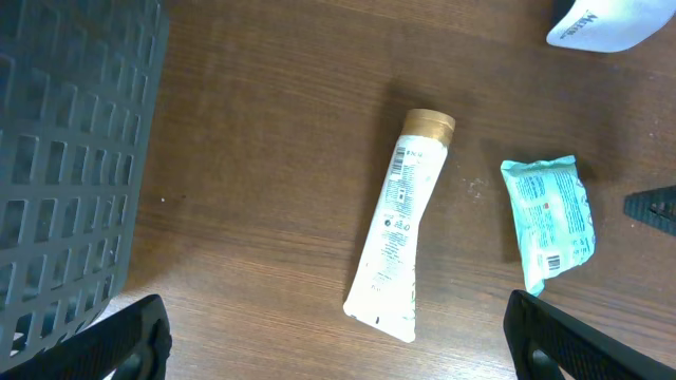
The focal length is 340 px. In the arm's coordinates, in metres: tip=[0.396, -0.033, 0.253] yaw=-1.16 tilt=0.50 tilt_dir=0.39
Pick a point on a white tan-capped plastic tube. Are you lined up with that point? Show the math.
White tan-capped plastic tube: at (381, 297)
Where the gripper would land: (334, 233)
Gap right in the picture ≈ 0.045 m
Gap up in the picture ≈ -0.058 m
Picture right, in the arm's axes = (cos(yaw), sin(yaw)) = (cos(-1.16), sin(-1.16)) = (0.399, -0.917)
Picture up, in the arm's axes = (-sin(yaw), cos(yaw)) = (0.917, 0.399)
Move = gap right × picture right + gap up × picture up = 0.045 × (0.399, -0.917) + (-0.058) × (0.917, 0.399) = (-0.035, -0.064) m
New position = tip + move = (0.396, -0.033) + (-0.035, -0.064) = (0.361, -0.097) m
Length of the move = √((-0.035)² + (-0.064)²) = 0.073 m
Lined up (within 0.02 m)? 0.073 ≥ 0.02, so no
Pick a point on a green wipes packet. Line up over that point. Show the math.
Green wipes packet: at (547, 194)
Where the gripper would land: (334, 233)
Gap right in the picture ≈ 0.198 m
Gap up in the picture ≈ 0.039 m
Picture right, in the arm's axes = (cos(yaw), sin(yaw)) = (cos(-1.16), sin(-1.16)) = (0.399, -0.917)
Picture up, in the arm's axes = (-sin(yaw), cos(yaw)) = (0.917, 0.399)
Move = gap right × picture right + gap up × picture up = 0.198 × (0.399, -0.917) + 0.039 × (0.917, 0.399) = (0.115, -0.166) m
New position = tip + move = (0.396, -0.033) + (0.115, -0.166) = (0.511, -0.199) m
Length of the move = √(0.115² + (-0.166)²) = 0.202 m
Already lined up (within 0.02 m)? 0.202 ≥ 0.02, so no
